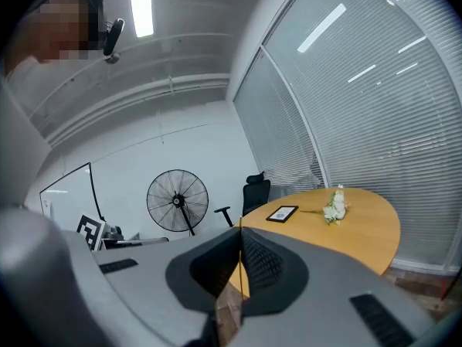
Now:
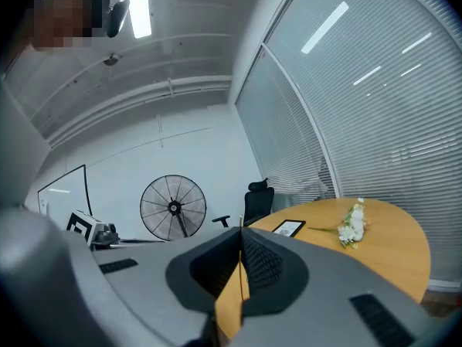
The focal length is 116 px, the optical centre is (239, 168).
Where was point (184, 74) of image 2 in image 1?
[182, 71]
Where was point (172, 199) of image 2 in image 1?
[176, 193]
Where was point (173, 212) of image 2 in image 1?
[176, 204]
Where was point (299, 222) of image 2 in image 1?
[292, 207]
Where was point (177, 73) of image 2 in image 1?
[175, 70]
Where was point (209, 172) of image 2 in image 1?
[209, 166]
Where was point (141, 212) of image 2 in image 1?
[148, 206]
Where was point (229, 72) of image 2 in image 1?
[227, 70]
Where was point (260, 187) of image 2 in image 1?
[257, 180]
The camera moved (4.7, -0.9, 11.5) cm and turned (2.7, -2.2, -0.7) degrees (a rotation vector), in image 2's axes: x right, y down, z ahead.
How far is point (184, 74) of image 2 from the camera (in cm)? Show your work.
Match in image 1: (182, 71)
Lens distortion: too large to triangulate
Estimated depth ≈ 171.8 cm
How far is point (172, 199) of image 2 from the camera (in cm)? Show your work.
Match in image 1: (176, 193)
Lens distortion: too large to triangulate
Estimated depth ≈ 126.9 cm
